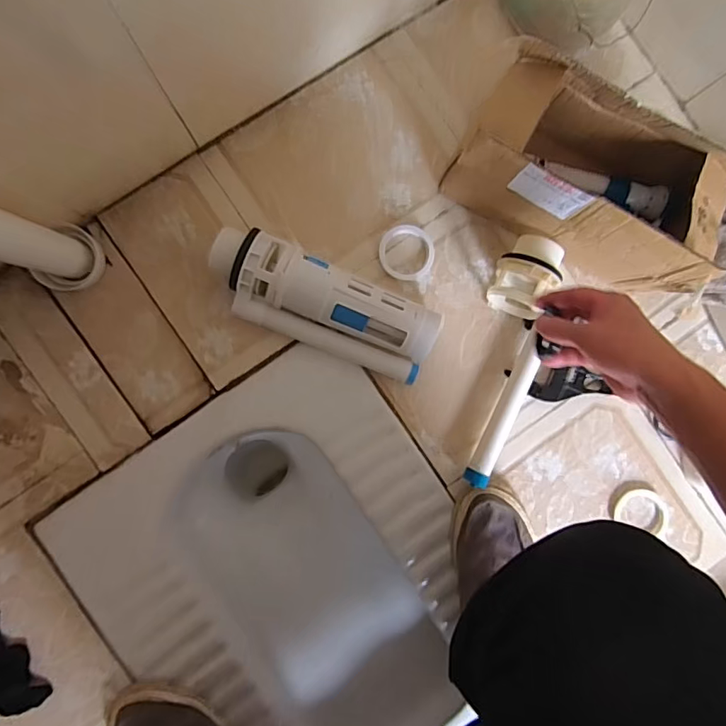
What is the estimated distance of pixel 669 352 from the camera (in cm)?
40.3

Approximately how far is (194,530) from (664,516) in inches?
24.66

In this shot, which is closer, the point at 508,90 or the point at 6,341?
the point at 508,90

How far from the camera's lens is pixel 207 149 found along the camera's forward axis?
24.88 inches

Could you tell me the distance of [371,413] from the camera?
0.651 metres

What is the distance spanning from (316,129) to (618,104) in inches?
14.07

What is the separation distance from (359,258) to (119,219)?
30.7cm

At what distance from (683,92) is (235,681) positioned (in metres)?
0.970

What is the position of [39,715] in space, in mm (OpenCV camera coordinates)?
(-382, 416, 622)

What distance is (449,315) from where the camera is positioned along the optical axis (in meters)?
0.654

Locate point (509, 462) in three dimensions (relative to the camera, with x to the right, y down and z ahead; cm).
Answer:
(19.4, 12.9, 66.1)

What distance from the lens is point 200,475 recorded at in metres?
0.674

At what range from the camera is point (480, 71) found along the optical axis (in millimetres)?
644

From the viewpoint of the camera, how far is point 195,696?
2.078ft

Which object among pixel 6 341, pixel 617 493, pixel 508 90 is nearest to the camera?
pixel 508 90

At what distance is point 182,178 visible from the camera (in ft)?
2.075

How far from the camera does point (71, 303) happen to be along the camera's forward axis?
0.617 m

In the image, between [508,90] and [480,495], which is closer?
[508,90]

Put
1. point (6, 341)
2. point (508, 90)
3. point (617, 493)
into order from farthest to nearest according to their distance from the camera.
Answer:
point (617, 493)
point (6, 341)
point (508, 90)

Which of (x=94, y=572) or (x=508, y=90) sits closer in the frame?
(x=508, y=90)

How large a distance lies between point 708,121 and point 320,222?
1.808 feet

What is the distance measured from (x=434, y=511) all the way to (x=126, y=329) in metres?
0.453

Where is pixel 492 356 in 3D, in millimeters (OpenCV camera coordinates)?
(174, -10, 662)
